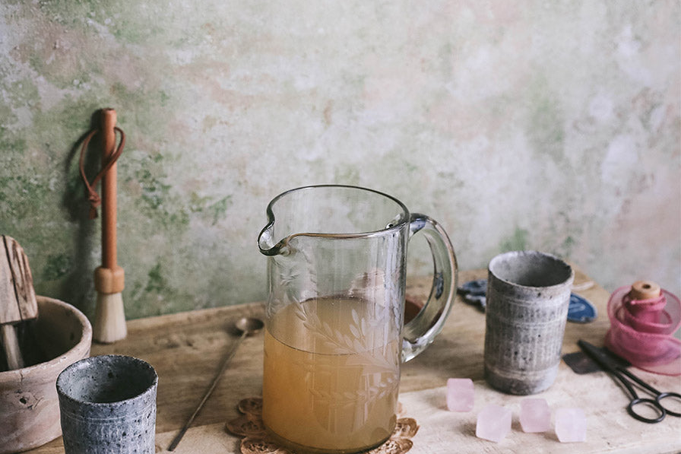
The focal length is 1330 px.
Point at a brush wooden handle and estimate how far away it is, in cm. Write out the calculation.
Position in the image: (109, 211)
Edges: (107, 108), (109, 292)
Apparent size = sqrt((109 - 107)^2 + (292 - 108)^2) = 184 px
Actual size: about 15.5 cm
Distance = focal length * actual size / apparent size = 1330 * 15.5 / 184 = 112.0 cm
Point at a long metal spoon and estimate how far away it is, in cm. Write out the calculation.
Position in the image: (245, 331)
Edges: (170, 450), (254, 318)
Apparent size = sqrt((254 - 170)^2 + (450 - 318)^2) = 156 px
Actual size: about 13.8 cm
Distance = focal length * actual size / apparent size = 1330 * 13.8 / 156 = 117.7 cm
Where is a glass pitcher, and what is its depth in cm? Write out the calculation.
Position in the image: (343, 315)
Edges: (324, 452), (359, 187)
Apparent size = sqrt((359 - 324)^2 + (452 - 187)^2) = 267 px
Actual size: about 19.7 cm
Distance = focal length * actual size / apparent size = 1330 * 19.7 / 267 = 98.1 cm
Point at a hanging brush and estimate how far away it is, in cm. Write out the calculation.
Position in the image: (106, 201)
Edges: (104, 108), (109, 341)
Apparent size = sqrt((109 - 104)^2 + (341 - 108)^2) = 233 px
Actual size: about 19.6 cm
Distance = focal length * actual size / apparent size = 1330 * 19.6 / 233 = 111.9 cm
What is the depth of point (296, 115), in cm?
117.2
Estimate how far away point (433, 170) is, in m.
1.245
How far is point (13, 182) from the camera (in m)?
1.107
